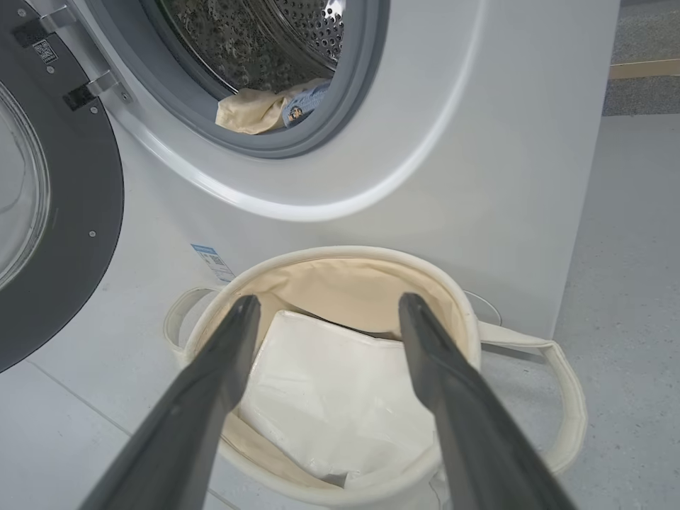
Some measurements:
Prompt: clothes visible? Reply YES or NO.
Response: YES

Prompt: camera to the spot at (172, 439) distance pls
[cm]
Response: around 6.1cm

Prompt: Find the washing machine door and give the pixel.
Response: (91, 213)

